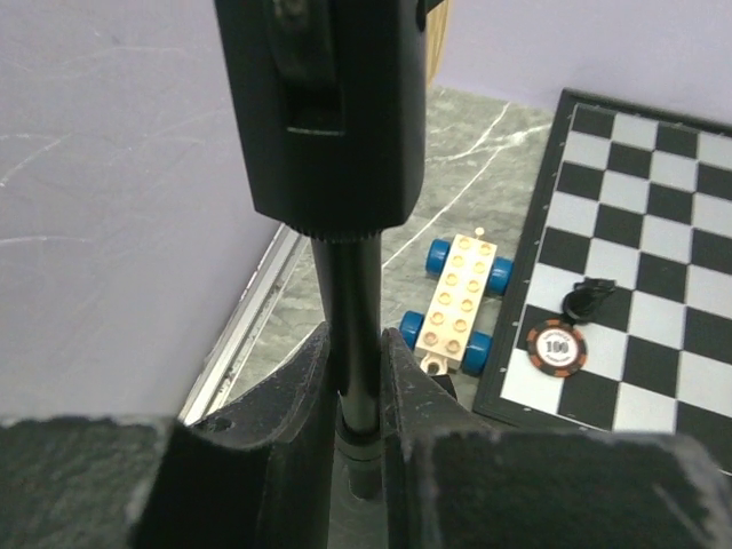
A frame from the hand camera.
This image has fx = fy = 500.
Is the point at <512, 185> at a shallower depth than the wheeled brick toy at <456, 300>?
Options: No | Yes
No
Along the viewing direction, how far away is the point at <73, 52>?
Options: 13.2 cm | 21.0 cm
21.0 cm
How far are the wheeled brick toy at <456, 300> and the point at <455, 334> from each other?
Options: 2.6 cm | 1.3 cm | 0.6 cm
2.6 cm
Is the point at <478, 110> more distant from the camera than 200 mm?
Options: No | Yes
Yes
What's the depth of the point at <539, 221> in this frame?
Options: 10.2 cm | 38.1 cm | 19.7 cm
38.1 cm
